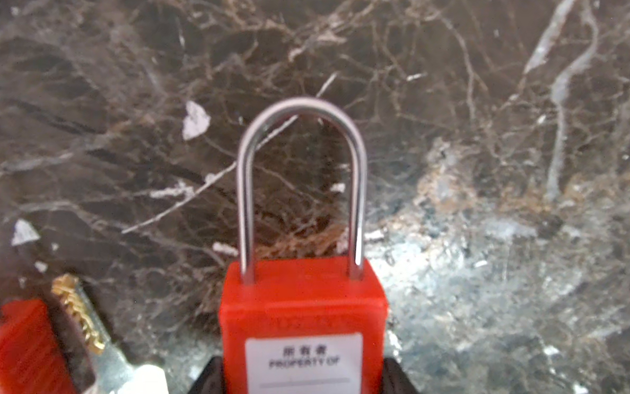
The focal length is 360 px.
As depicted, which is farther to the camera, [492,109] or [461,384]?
[461,384]

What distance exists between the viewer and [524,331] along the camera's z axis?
11.7cm

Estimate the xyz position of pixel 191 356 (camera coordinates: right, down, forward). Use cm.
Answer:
(-3.7, 4.3, 10.6)

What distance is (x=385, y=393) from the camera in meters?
0.09

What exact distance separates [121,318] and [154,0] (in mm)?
79

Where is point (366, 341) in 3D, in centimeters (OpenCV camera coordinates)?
(1.2, 3.1, 8.5)

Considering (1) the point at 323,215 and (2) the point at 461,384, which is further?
(2) the point at 461,384

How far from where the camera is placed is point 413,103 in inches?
3.56

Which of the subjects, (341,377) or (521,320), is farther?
(521,320)

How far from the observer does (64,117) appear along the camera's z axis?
81mm

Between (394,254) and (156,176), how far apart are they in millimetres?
67

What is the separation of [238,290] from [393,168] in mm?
49

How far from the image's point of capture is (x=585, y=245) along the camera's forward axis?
110mm

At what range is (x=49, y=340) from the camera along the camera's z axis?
94mm

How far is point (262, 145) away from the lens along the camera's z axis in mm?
89

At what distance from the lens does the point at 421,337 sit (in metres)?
0.11

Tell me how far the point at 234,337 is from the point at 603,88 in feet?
0.36

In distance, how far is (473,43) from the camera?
88mm

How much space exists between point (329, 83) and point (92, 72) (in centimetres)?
5.6

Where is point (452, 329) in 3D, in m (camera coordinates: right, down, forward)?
(0.042, 0.038, 0.114)
